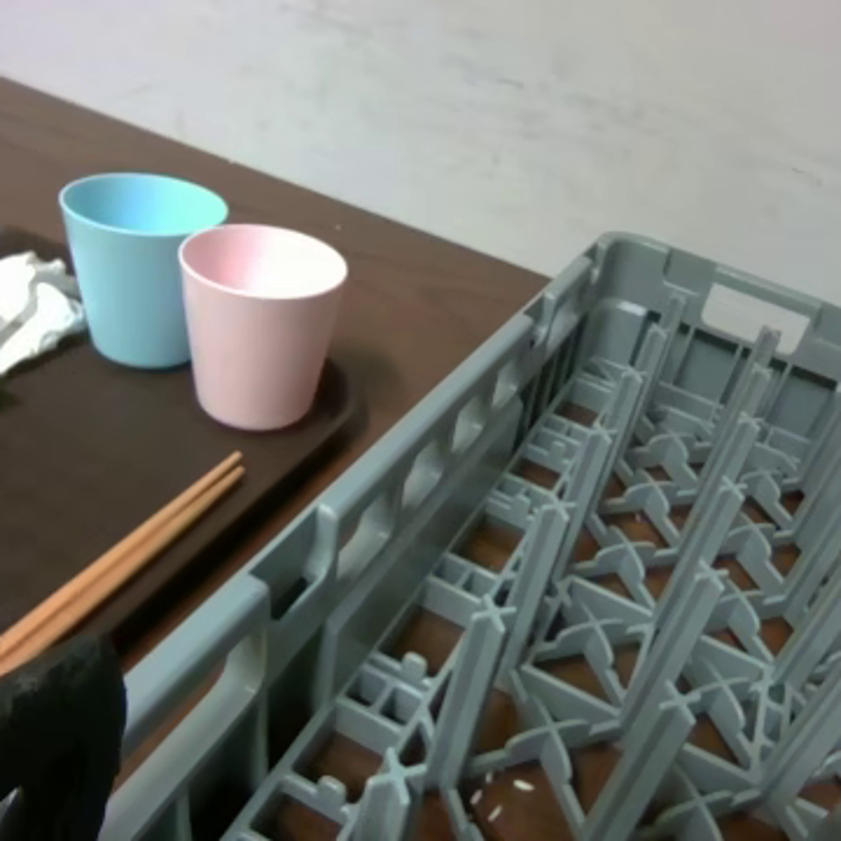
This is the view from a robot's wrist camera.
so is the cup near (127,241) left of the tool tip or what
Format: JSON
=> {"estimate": true}
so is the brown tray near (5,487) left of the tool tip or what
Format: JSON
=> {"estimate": true}
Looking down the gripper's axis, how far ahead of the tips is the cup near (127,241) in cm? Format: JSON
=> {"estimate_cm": 27.0}
